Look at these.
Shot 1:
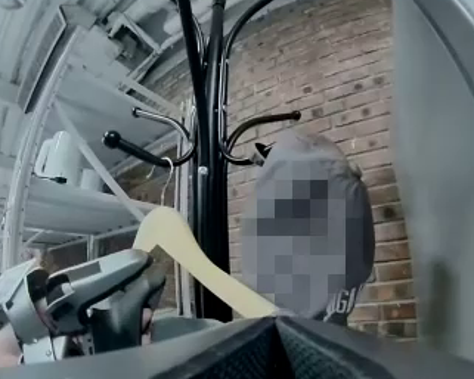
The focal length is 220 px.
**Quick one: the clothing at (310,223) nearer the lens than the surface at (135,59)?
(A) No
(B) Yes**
(B)

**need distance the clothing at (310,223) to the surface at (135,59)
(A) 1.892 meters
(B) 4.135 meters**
(A)

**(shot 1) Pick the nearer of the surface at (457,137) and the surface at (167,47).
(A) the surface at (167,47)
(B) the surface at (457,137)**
(B)

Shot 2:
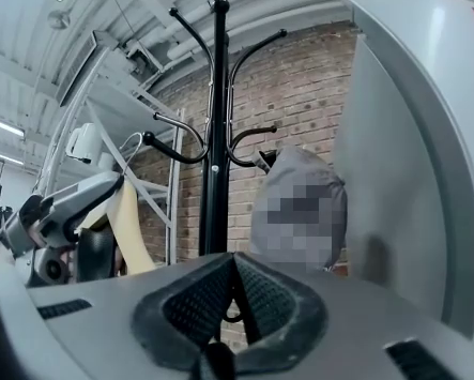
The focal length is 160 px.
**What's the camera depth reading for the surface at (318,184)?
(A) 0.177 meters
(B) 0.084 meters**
(A)

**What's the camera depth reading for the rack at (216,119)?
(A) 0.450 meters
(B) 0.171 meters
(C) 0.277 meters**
(C)

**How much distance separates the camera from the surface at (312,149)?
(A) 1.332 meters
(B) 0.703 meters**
(B)

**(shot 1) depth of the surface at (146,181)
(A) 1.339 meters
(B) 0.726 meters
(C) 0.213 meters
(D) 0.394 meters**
(A)

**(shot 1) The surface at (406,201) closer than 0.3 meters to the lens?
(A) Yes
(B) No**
(B)

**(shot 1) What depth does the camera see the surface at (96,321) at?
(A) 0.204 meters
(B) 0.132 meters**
(A)

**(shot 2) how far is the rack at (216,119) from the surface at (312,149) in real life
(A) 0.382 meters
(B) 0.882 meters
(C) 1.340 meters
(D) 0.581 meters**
(D)

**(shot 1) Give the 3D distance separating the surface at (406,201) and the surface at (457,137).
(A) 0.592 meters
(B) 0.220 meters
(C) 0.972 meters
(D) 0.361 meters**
(D)

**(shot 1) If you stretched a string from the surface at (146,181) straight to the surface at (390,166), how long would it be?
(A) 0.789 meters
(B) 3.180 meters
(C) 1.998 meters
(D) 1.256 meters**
(D)

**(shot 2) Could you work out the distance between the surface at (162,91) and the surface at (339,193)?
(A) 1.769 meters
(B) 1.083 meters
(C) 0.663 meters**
(A)

